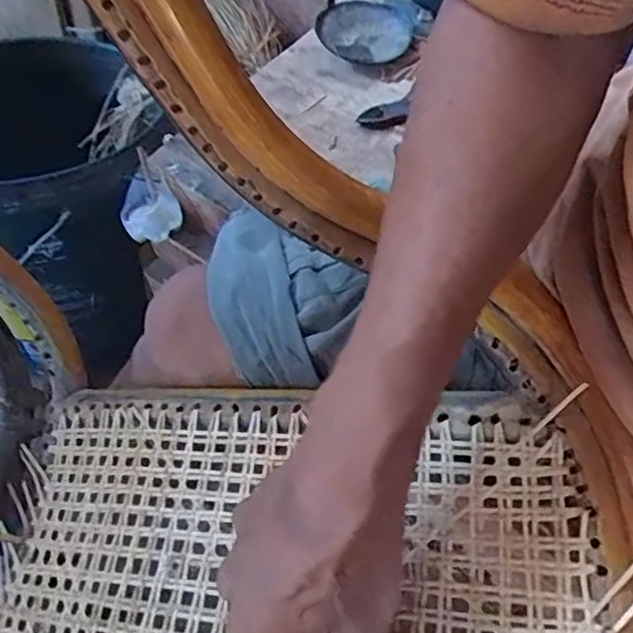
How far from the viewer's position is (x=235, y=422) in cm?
37.8

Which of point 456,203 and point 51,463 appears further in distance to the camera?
point 51,463

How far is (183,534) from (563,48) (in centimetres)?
31.1

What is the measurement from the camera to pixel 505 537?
0.298 metres

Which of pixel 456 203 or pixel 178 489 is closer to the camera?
pixel 456 203

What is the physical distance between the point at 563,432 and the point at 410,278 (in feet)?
0.434

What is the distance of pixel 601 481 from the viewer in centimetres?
29.8

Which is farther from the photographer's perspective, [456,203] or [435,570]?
[435,570]

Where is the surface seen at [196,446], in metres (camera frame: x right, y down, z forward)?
(-0.074, 0.080, 0.379)

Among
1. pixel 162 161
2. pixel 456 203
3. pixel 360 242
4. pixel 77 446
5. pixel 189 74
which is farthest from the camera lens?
pixel 162 161

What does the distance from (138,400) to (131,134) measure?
1.255ft

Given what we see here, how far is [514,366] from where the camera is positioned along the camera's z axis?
0.332 meters

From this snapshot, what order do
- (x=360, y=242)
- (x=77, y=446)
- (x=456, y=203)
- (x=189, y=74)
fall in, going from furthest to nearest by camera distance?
(x=77, y=446) → (x=360, y=242) → (x=189, y=74) → (x=456, y=203)

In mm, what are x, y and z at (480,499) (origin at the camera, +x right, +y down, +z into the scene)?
(82, 92, 310)

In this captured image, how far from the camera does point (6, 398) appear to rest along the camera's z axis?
43.6cm

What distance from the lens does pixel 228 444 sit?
0.372 m

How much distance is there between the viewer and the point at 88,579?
1.184 ft

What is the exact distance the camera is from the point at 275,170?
12.60 inches

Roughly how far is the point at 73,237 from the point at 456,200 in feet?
1.557

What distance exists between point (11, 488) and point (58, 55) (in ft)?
1.719

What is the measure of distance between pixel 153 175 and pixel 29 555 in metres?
0.337

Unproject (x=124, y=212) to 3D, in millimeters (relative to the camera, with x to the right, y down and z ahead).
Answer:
(-184, -100, 589)

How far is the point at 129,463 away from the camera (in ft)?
1.286
